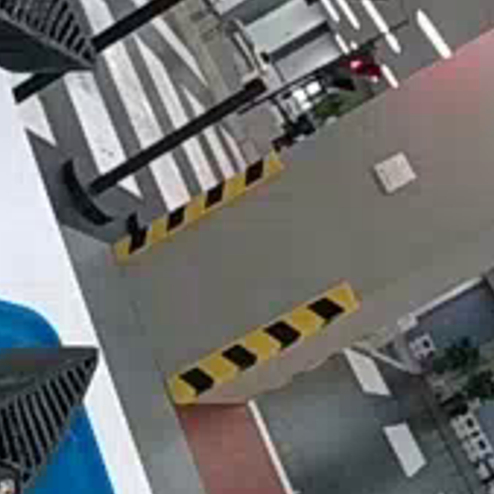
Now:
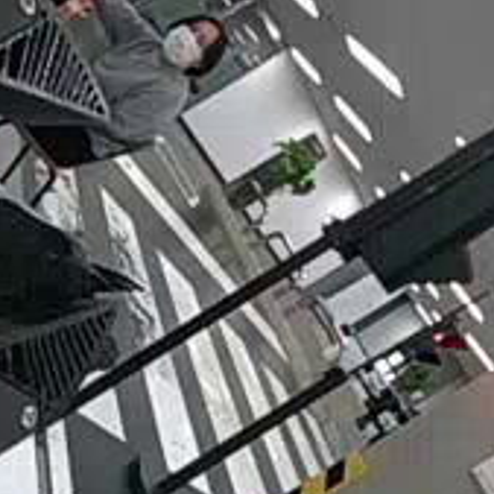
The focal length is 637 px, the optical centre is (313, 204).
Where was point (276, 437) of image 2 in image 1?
[195, 144]
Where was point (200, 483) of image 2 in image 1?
[128, 183]
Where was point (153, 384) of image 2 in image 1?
[76, 95]
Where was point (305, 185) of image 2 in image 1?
out of view
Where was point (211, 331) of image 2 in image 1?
[129, 50]
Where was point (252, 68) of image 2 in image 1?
out of view
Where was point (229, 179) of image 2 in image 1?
out of view
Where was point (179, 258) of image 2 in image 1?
out of view
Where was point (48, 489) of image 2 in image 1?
out of view
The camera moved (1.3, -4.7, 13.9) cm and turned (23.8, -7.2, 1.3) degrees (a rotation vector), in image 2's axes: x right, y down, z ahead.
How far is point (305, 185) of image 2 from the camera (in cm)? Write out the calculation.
Same point in image 1: out of view, so can't triangulate
Depth by eye ≈ 963.9 cm
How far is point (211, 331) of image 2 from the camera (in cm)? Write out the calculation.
Same point in image 1: (129, 50)
Lens distortion: small
Without the rotation = (129, 50) rotated by (-23.8, 7.2, -1.3) degrees = (215, 323)
Shift in y = 323 - 331 = -8 px, too small to triangulate
Depth by eye ≈ 497.2 cm
